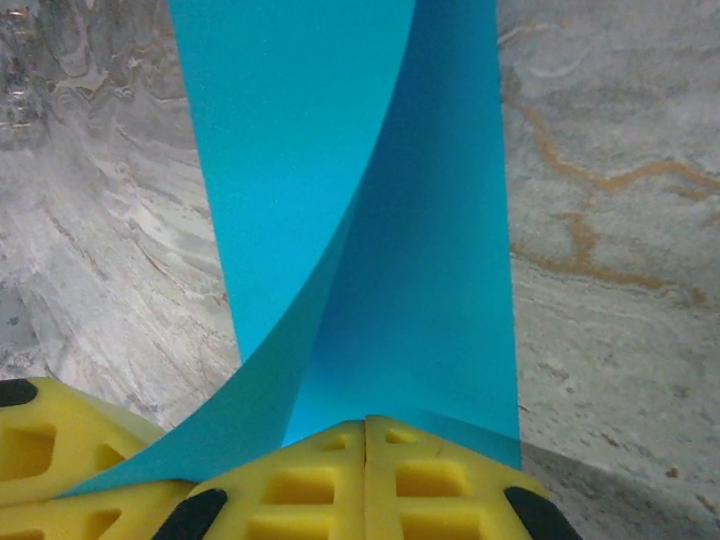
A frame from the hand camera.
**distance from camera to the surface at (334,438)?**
It's about 8.1 cm away.

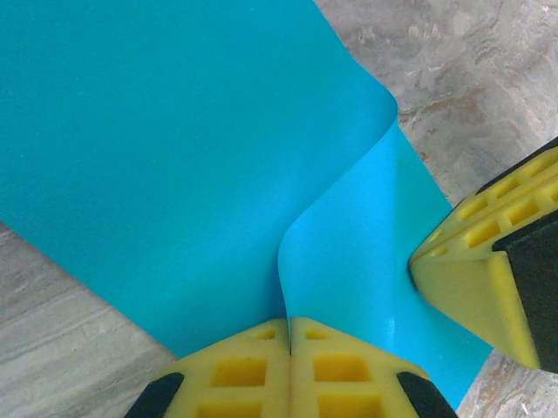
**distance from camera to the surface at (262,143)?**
It's about 9.6 cm away.

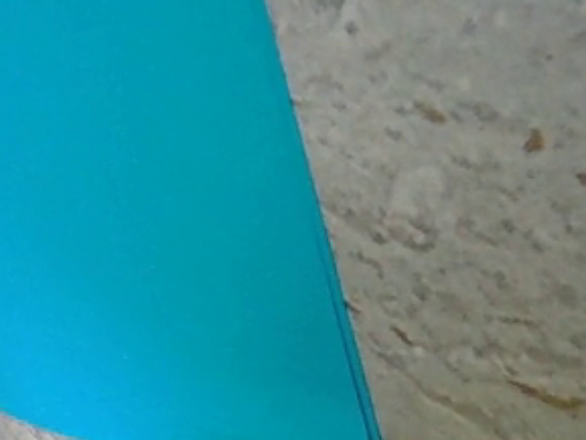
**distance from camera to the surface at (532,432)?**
It's about 8.1 cm away.

